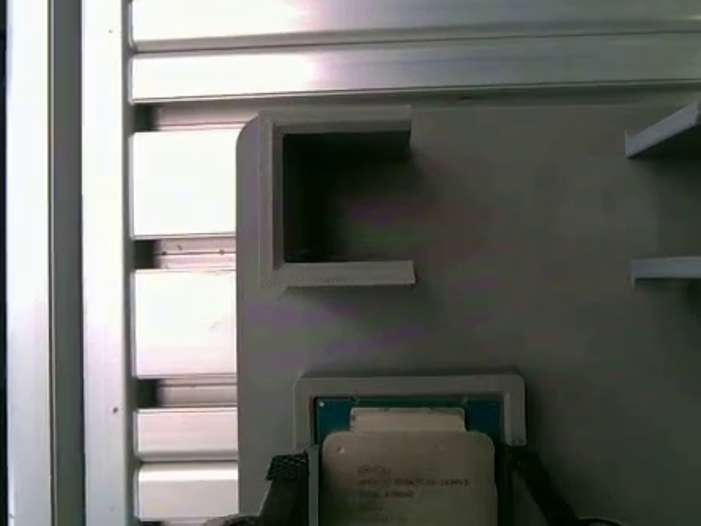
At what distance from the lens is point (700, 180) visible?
0.167 metres

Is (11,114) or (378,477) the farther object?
(11,114)

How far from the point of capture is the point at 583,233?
6.68 inches

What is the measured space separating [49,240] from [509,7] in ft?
0.496

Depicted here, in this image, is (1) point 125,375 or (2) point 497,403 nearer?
(2) point 497,403

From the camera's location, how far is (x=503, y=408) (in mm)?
158

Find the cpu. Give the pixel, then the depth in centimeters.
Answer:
(408, 503), 15.2 centimeters

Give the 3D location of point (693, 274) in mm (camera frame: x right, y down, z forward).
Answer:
(75, 3, 134)

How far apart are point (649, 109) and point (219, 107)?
4.84 inches

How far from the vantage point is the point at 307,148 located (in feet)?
0.495

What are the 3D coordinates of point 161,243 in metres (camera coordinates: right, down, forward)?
(-0.056, -0.006, 0.187)

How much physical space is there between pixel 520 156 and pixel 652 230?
0.041 meters

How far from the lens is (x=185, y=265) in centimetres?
18.6

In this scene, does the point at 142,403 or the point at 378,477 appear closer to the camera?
the point at 378,477

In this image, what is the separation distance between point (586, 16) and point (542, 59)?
1.8 cm

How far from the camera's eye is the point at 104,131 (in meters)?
0.185

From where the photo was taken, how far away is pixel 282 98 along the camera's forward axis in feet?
0.597

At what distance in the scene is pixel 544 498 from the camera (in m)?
0.128
